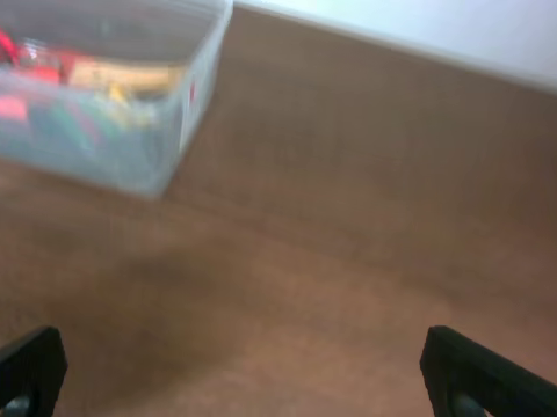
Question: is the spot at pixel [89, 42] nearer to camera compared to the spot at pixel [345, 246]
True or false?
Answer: false

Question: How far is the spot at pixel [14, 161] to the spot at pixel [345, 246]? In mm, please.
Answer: 280 millimetres

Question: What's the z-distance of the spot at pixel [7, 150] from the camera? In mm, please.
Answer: 277 millimetres

